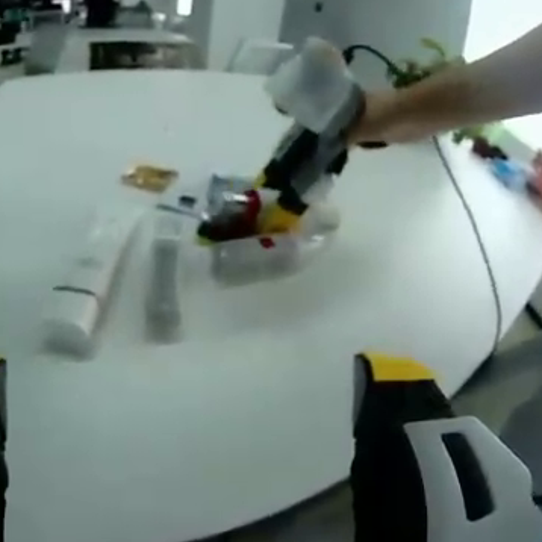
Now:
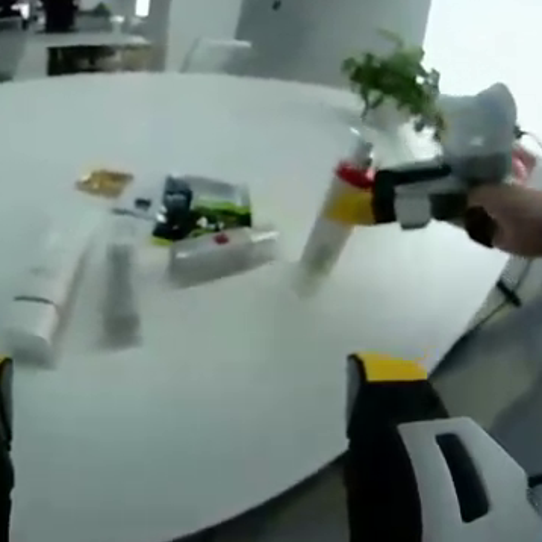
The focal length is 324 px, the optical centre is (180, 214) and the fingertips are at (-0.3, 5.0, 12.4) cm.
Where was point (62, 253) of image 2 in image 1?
[106, 246]
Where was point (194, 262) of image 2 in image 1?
[239, 262]
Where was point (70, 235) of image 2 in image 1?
[114, 228]
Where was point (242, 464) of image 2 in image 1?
[270, 468]
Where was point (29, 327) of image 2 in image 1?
[69, 318]
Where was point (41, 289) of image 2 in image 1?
[84, 281]
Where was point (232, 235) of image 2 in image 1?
[277, 238]
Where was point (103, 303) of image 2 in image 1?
[146, 298]
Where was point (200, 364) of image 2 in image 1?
[240, 364]
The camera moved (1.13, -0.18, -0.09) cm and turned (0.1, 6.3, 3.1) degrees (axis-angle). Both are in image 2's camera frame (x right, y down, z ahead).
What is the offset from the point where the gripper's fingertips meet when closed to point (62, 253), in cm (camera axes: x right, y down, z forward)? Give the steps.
In image 1: (106, 246)
Lens distortion: small
With the camera's turn undone = (106, 246) rotated by (-0.1, -6.3, -3.1) degrees = (69, 253)
Disparity in x = 69 − 62 = 7 px, too small to triangulate
Depth ≈ 29.5 cm
Right of the camera ≈ -11.3 cm
Down from the camera ≈ 3.7 cm
From the fingertips = (right, down, depth) − fingertips = (-11.3, 3.7, 29.5) − (-0.3, 5.0, 12.4) = (-11.0, -1.3, 17.1) cm
Between the fingers? no
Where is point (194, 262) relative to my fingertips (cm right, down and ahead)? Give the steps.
In image 1: (239, 262)
Lens distortion: too large to triangulate
Depth ≈ 30.9 cm
Right of the camera = (x − centre x) × depth ÷ focal length = (194 − 180) × 30.9 ÷ 324 = 1.3 cm
Down from the camera = (y − centre y) × depth ÷ focal length = (262 − 214) × 30.9 ÷ 324 = 4.6 cm
From the fingertips = (right, down, depth) − fingertips = (1.3, 4.6, 30.9) − (-0.3, 5.0, 12.4) = (1.6, -0.4, 18.5) cm
Between the fingers? no
